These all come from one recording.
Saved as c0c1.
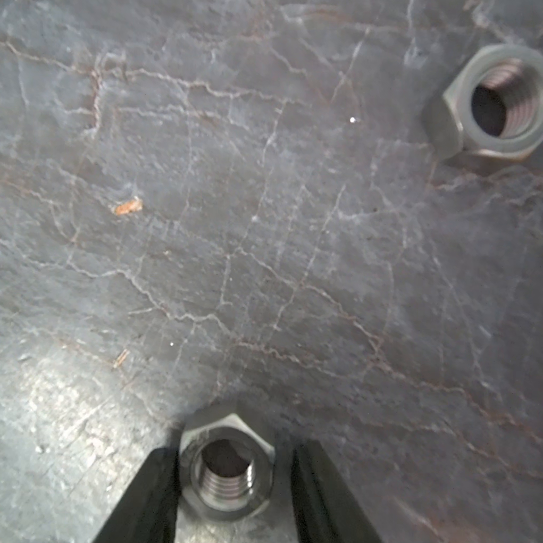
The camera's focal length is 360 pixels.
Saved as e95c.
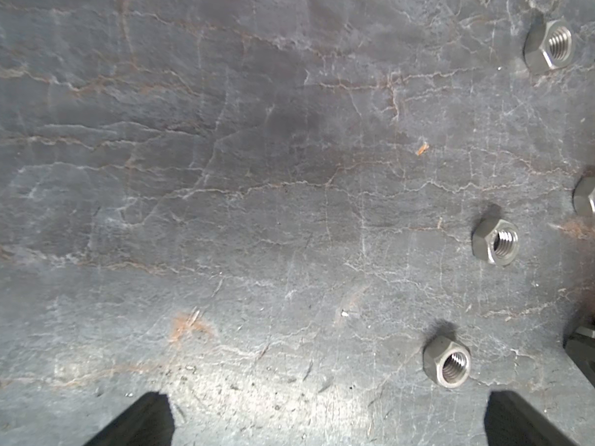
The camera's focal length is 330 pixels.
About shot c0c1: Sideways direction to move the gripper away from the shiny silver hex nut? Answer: left
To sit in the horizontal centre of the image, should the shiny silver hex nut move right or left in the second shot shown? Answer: left
